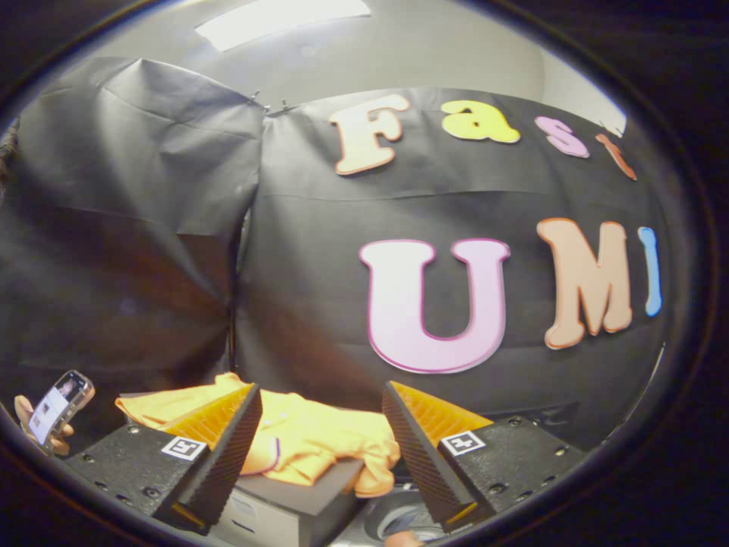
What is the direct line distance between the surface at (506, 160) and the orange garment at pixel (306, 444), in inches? approx. 27.4 inches
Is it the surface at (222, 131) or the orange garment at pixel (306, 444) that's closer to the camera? the orange garment at pixel (306, 444)
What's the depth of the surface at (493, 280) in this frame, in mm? approx. 404 millimetres
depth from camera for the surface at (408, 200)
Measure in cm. approx. 48.4 centimetres
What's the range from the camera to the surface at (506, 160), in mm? approx. 455 millimetres
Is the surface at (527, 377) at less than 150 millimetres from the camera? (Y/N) N
